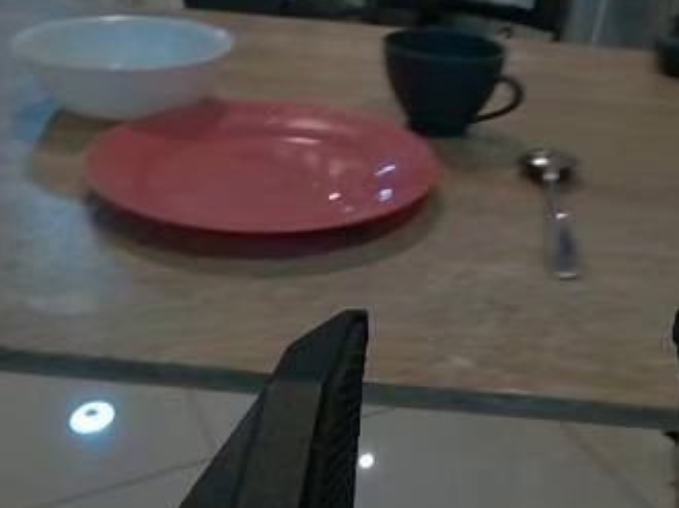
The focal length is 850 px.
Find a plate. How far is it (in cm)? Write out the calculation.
Location: (260, 167)
Endpoints: (87, 167), (437, 167)
Apparent size = 437 - 87 = 350 px
Physical size ≈ 20.6 cm
Depth = focal length · physical size / apparent size = 850 · 20.6 / 350 = 50.0 cm
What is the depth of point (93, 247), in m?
0.430
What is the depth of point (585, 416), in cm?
34.9
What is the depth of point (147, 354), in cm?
35.0
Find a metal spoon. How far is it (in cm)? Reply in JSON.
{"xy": [548, 167], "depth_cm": 55.1}
